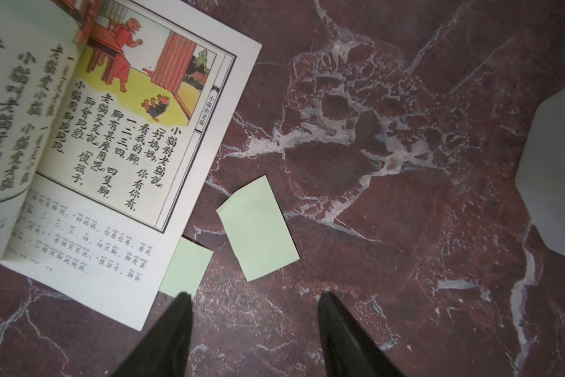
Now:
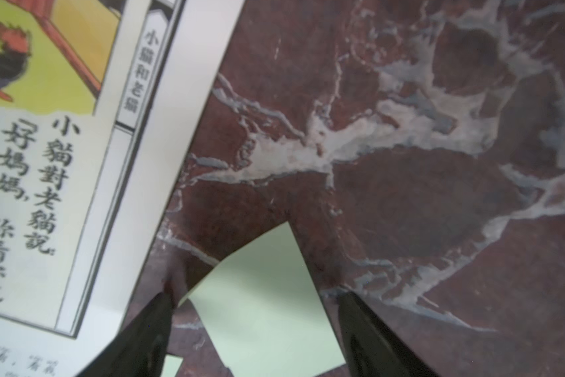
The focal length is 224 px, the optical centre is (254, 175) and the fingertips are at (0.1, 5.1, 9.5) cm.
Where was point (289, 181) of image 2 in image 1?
[265, 156]
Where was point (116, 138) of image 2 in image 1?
[194, 136]
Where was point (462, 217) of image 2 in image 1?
[347, 175]
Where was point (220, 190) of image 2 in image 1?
[235, 160]
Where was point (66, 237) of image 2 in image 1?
[168, 178]
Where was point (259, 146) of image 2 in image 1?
[252, 141]
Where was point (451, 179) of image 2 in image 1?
[339, 156]
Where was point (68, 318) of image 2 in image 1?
[161, 221]
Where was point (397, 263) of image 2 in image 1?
[320, 198]
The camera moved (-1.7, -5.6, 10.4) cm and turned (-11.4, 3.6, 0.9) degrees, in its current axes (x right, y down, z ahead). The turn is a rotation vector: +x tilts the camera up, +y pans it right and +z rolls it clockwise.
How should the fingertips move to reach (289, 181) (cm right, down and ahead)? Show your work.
Same point in image 1: (265, 156)
Lens distortion: small
Corrected for the turn = (265, 156) rotated by (11.4, -3.6, -0.9) degrees = (250, 110)
Parallax in y = 110 - 181 = -71 px
Pixels from centre = 110 - 175 = -65 px
Depth = (focal length * move down - pixels from centre * move ahead) / parallax = (224 * (-5.6) - (-65) * 10.4) / (-71) = (-1254.4 - (-676)) / (-71) = -578.4 / (-71) = 8.1 cm
Right of the camera = (x - centre x) * depth / focal length = (289 - 254) * 8.1 / 224 = 1.3 cm
Down from the camera = (y - centre y) * depth / focal length = (181 - 175) * 8.1 / 224 = 0.2 cm
From the fingertips = (right, down, depth) - fingertips = (1.3, 0.2, 8.1) - (0.1, 5.1, 9.5) = (1.2, -4.9, -1.4) cm
Between the fingers? no
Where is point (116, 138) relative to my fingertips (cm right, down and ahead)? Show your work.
Same point in image 1: (194, 136)
Lens distortion: small
Corrected for the turn = (194, 136) rotated by (11.4, -3.6, -0.9) degrees = (174, 88)
Parallax in x = 174 - 116 = 58 px
Pixels from centre = 174 - 254 = -80 px
Depth = (focal length * move right - pixels from centre * move ahead) / parallax = (224 * (-1.7) - (-80) * 10.4) / 58 = (-380.8 - (-832)) / 58 = 451.2 / 58 = 7.8 cm
Right of the camera = (x - centre x) * depth / focal length = (116 - 254) * 7.8 / 224 = -4.8 cm
Down from the camera = (y - centre y) * depth / focal length = (138 - 175) * 7.8 / 224 = -1.3 cm
From the fingertips = (right, down, depth) - fingertips = (-4.8, -1.3, 7.8) - (0.1, 5.1, 9.5) = (-4.9, -6.4, -1.7) cm
Between the fingers? no
